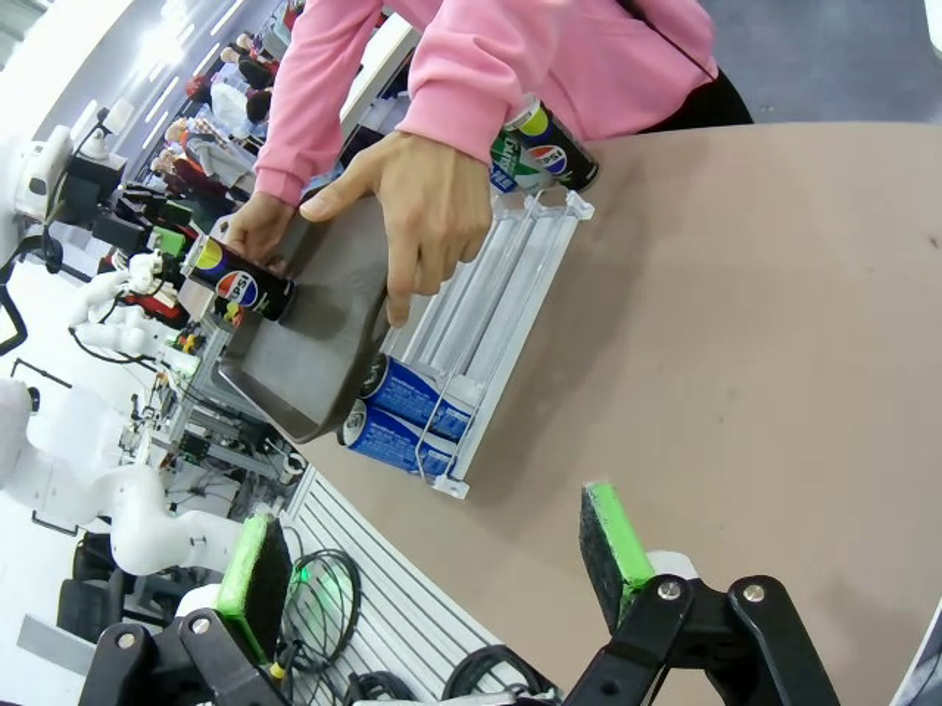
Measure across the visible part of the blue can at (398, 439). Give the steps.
Physical size ≈ 4.7 cm
Edges: (388, 462), (407, 422)
Size in pixels = sqrt((407 - 388)^2 + (462 - 422)^2) = 44 px
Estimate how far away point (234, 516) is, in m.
3.208
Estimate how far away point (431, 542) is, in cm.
58.5
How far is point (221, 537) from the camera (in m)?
0.910
